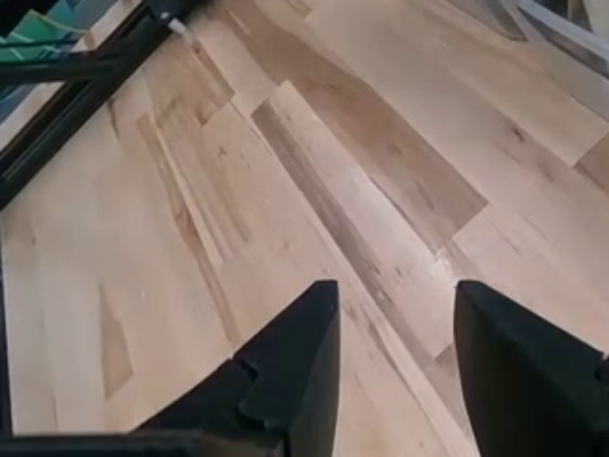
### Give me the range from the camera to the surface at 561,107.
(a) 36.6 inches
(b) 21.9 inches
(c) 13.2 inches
(c) 13.2 inches

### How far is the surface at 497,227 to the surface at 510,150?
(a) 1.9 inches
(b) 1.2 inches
(a) 1.9 inches

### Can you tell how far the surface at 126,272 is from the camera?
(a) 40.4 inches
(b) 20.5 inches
(b) 20.5 inches

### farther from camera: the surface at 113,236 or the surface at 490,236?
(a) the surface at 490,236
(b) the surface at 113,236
(b) the surface at 113,236

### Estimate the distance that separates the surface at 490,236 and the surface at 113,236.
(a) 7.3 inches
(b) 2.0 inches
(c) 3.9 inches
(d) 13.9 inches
(d) 13.9 inches

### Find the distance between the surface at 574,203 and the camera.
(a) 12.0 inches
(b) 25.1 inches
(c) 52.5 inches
(a) 12.0 inches

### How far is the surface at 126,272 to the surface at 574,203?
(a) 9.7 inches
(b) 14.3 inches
(b) 14.3 inches

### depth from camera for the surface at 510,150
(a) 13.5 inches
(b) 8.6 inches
(a) 13.5 inches

